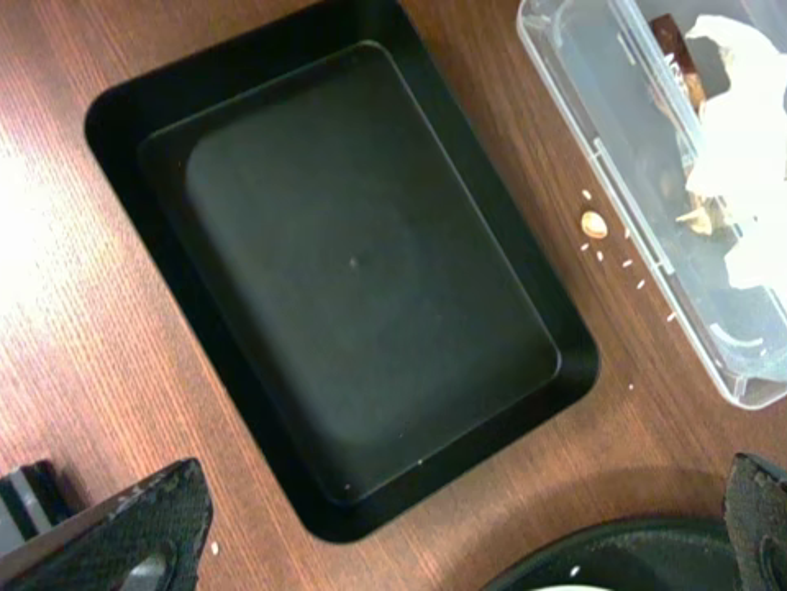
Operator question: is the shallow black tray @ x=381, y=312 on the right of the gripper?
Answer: no
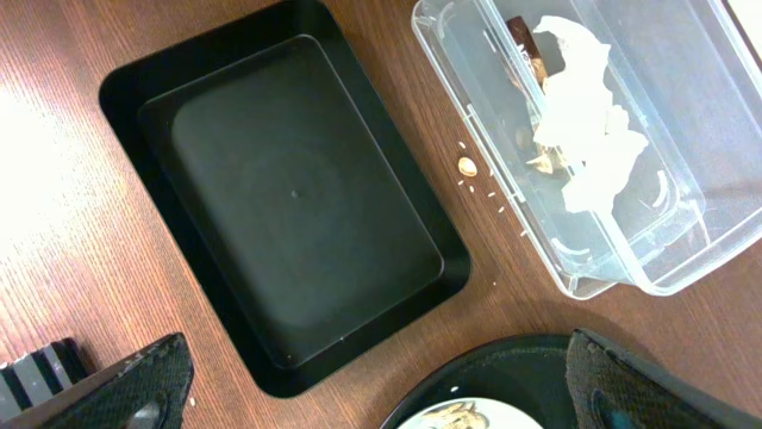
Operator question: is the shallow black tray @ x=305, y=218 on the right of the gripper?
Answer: no
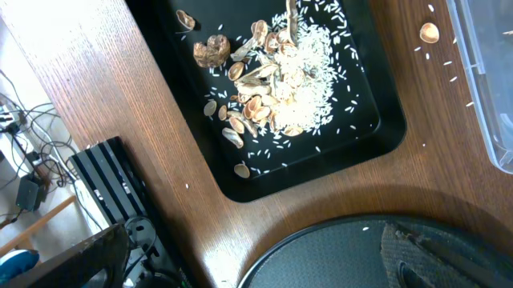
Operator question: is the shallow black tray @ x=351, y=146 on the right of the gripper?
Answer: yes
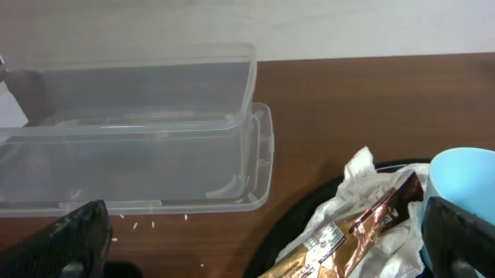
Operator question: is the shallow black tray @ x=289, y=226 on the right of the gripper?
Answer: yes
